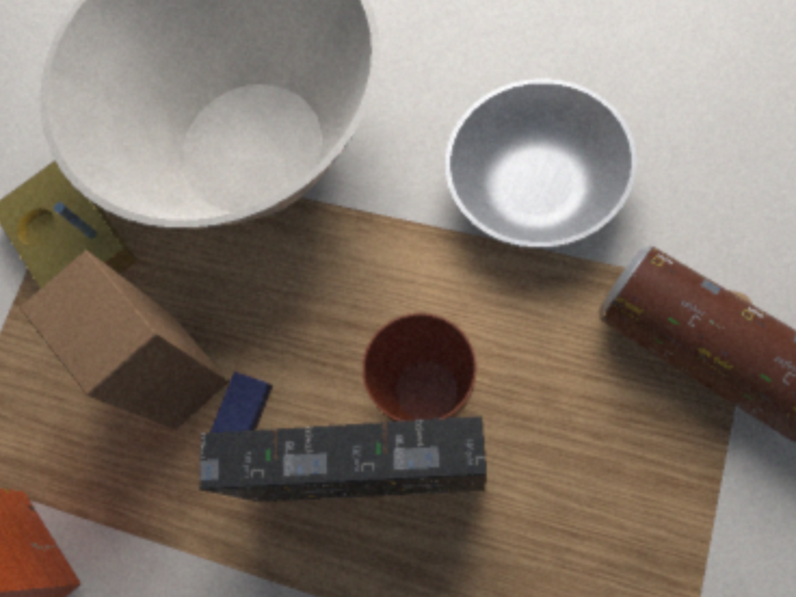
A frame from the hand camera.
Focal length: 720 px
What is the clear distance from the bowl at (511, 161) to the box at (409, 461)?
Approximately 12 centimetres

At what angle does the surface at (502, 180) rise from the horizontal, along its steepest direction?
Approximately 0°

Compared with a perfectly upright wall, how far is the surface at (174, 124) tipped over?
Approximately 30°

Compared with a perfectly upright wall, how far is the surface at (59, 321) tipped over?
Approximately 90°

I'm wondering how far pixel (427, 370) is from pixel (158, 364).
Approximately 17 centimetres

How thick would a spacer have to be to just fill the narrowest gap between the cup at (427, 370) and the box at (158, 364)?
Approximately 10 centimetres

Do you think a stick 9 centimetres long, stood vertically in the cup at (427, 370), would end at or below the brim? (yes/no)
No

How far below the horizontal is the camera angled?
Approximately 70°

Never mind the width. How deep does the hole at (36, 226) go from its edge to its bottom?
Approximately 1 centimetre

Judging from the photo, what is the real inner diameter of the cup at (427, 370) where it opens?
Approximately 6 centimetres

